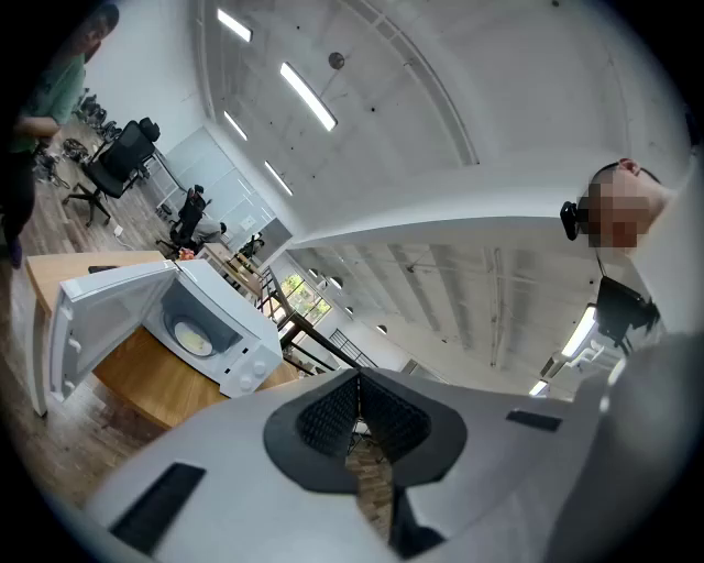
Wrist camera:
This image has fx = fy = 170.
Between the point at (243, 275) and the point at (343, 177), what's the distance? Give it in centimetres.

A string stretched from the point at (243, 275) to the point at (343, 177) would measure 304 cm.

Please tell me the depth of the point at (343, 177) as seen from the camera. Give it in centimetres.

Seen from the camera, the point at (343, 177) lies at a depth of 348 cm.

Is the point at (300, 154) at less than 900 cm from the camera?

yes

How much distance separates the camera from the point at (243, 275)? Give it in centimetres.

Looking through the camera, the point at (243, 275) is about 214 cm away.

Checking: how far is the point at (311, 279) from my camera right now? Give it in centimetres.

The depth of the point at (311, 279) is 676 cm.

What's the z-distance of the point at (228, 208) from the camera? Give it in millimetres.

The point at (228, 208) has a depth from the camera of 4146 mm.

